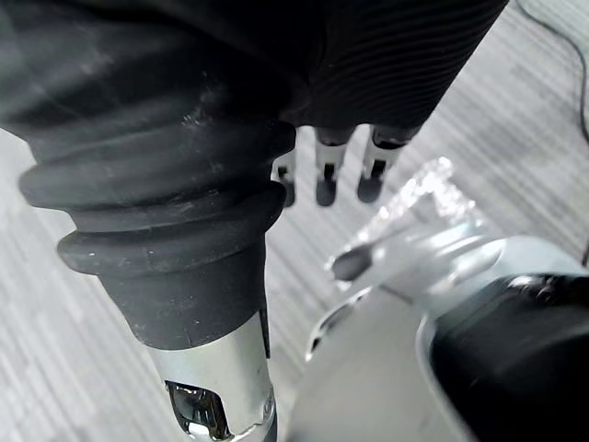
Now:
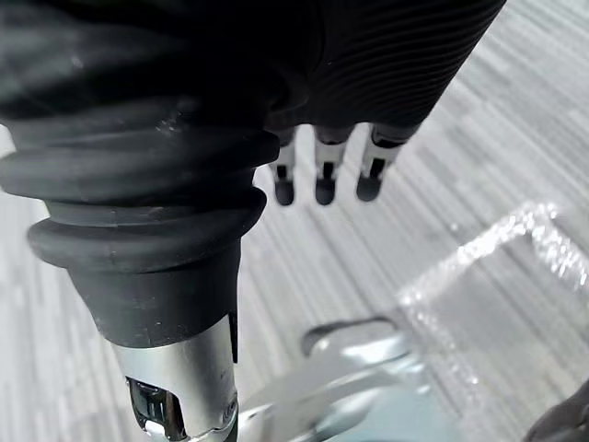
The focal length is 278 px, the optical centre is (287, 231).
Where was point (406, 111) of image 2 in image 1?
on the gripper
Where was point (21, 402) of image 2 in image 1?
out of view
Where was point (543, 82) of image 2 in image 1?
hidden
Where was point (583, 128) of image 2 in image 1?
[472, 84]
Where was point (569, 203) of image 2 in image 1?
[462, 160]
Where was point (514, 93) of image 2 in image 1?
hidden
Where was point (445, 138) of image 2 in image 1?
hidden
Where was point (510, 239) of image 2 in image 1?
[415, 201]
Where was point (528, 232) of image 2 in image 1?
[429, 192]
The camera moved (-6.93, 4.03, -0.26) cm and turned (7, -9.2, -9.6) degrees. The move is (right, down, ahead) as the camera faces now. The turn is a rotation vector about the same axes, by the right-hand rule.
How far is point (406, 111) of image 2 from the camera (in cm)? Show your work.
In image 1: it moves with the camera, so can't triangulate
Estimated depth ≈ 8.2 cm
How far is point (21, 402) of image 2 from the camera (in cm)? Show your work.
In image 1: out of view, so can't triangulate
Estimated depth ≈ 86.4 cm
